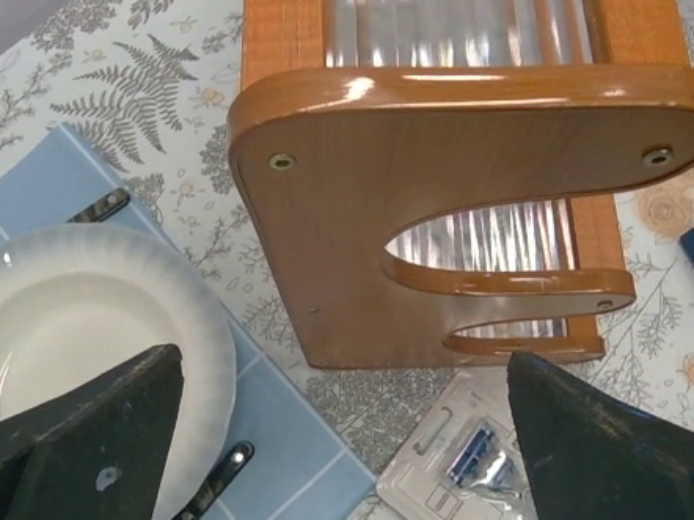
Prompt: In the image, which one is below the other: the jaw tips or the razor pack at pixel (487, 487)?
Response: The razor pack at pixel (487, 487)

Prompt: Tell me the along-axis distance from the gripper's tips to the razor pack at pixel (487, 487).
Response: 2.8 in

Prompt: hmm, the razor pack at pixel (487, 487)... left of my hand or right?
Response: Right

